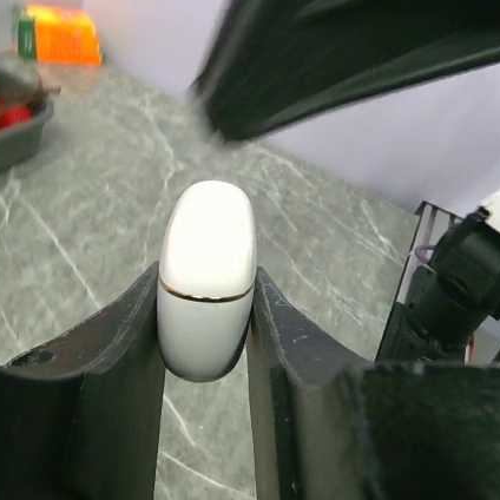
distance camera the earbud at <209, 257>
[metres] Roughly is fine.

0.11 m

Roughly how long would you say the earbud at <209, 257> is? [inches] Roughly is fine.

2 in

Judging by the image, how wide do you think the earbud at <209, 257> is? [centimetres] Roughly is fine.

2 cm

